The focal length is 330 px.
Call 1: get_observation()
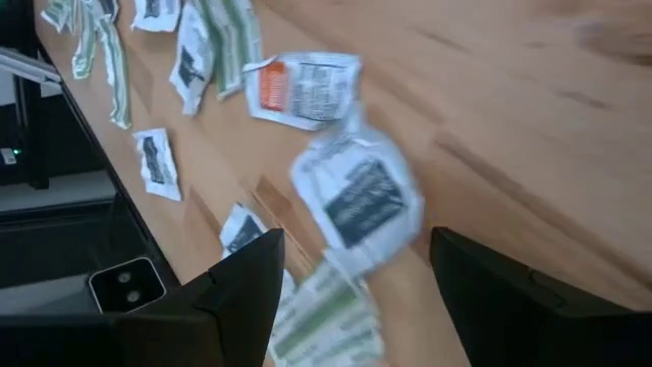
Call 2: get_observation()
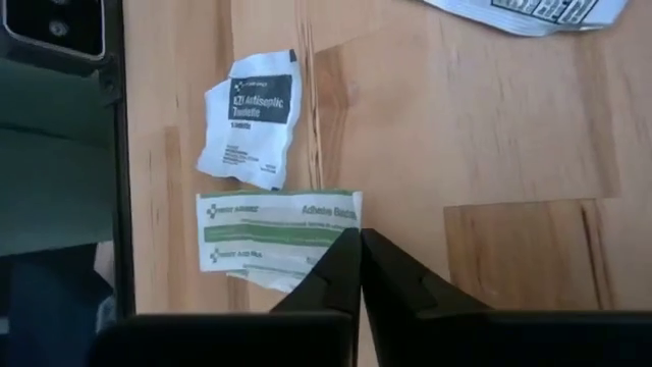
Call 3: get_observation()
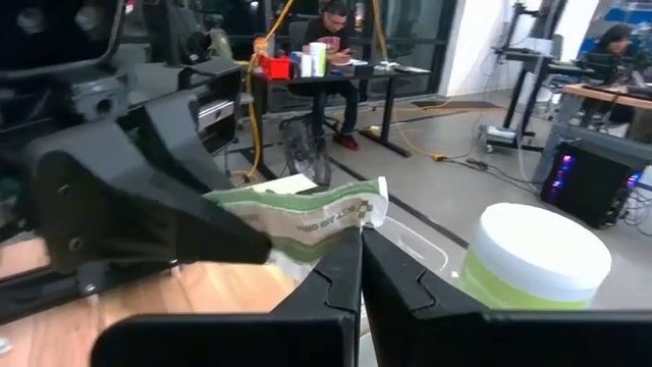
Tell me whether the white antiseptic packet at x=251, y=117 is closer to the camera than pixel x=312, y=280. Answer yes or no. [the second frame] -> no
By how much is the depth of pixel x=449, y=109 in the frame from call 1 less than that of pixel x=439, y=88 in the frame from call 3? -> 193.0 in
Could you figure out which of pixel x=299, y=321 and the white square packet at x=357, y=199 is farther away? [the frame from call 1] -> pixel x=299, y=321
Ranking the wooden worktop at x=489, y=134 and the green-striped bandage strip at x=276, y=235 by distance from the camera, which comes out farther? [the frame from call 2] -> the green-striped bandage strip
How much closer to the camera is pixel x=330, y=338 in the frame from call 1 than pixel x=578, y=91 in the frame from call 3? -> 88.0 in
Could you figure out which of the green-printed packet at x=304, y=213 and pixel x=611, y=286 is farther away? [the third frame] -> pixel x=611, y=286
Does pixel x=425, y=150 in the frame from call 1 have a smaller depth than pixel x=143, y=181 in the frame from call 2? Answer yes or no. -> yes
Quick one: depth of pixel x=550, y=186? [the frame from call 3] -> ~99.7 in
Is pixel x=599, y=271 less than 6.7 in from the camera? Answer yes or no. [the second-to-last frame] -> yes
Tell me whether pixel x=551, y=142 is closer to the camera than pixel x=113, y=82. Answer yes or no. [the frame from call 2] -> yes
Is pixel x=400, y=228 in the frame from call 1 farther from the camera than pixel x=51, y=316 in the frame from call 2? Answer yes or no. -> no
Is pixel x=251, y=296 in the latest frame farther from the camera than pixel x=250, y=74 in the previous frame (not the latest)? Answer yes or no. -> yes
